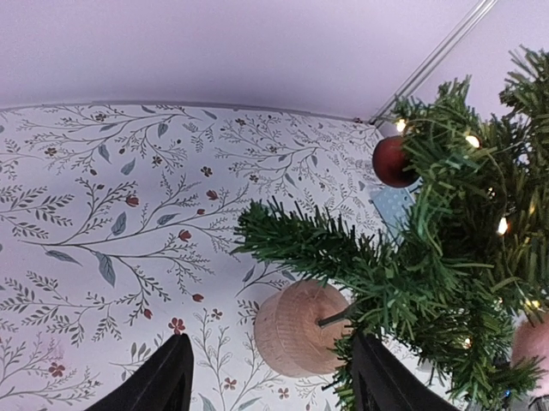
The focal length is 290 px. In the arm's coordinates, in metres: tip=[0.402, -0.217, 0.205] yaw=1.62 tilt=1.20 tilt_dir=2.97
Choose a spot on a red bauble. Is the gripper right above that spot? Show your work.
Red bauble: at (389, 160)
Going straight down, the gripper lands at: (168, 377)
Offset right in the picture ≈ 0.112 m
Offset up in the picture ≈ 0.158 m
Picture right, in the arm's axes = (cos(yaw), sin(yaw)) = (cos(1.62), sin(1.62)) = (-0.049, 0.999)
Picture up, in the arm's axes = (-sin(yaw), cos(yaw)) = (-0.999, -0.049)
Move = offset right × picture right + offset up × picture up = 0.112 × (-0.049, 0.999) + 0.158 × (-0.999, -0.049) = (-0.163, 0.104) m
Target = tip + move = (0.402, -0.217) + (-0.163, 0.104) = (0.239, -0.113) m
Distance to move = √((-0.163)² + 0.104²) = 0.193 m
Lined up (within 0.02 m)? 0.193 ≥ 0.02, so no
